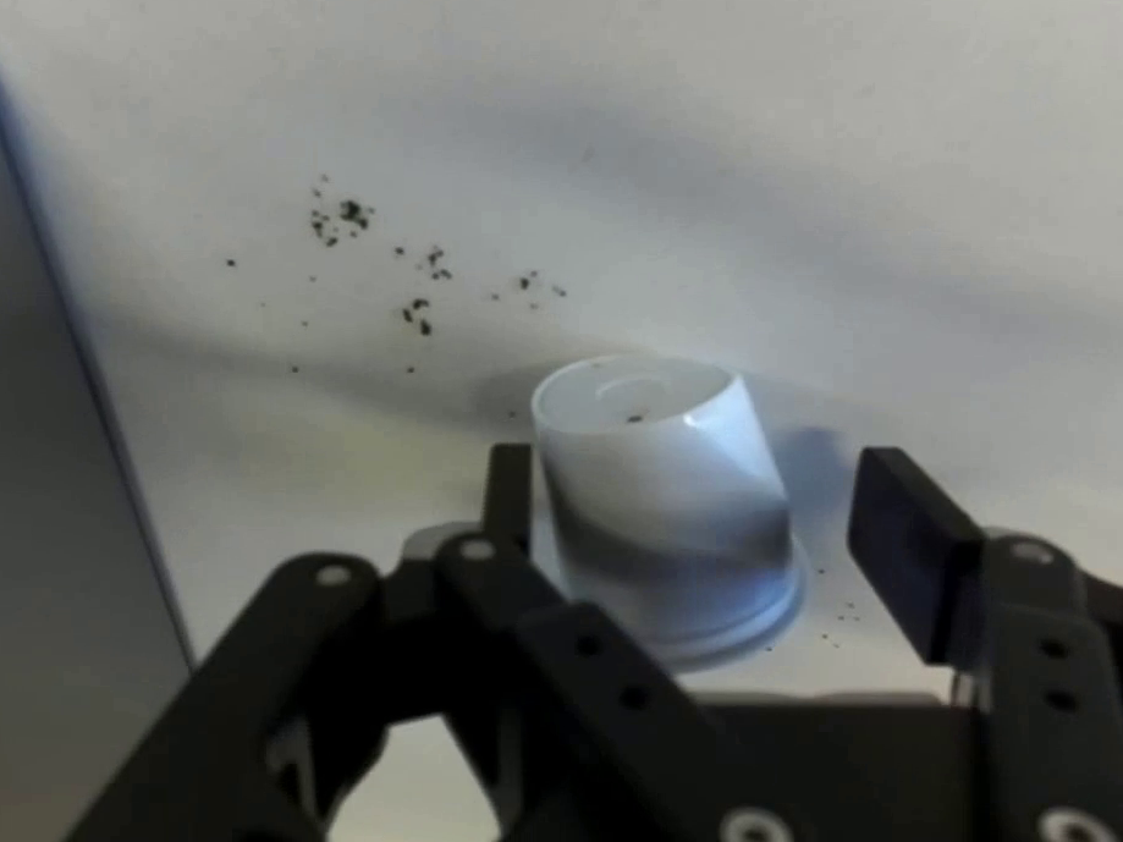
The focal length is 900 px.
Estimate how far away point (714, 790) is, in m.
0.073
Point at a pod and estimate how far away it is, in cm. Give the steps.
Location: (666, 488)
Edges: (633, 358), (709, 666)
Size in the image = sqrt((709 - 633)^2 + (666 - 358)^2) = 317 px
True size: about 5.8 cm
Distance from the camera = focal length * true size / size in the image = 900 * 5.8 / 317 = 16.5 cm
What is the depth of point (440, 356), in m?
0.183
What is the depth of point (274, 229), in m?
0.171
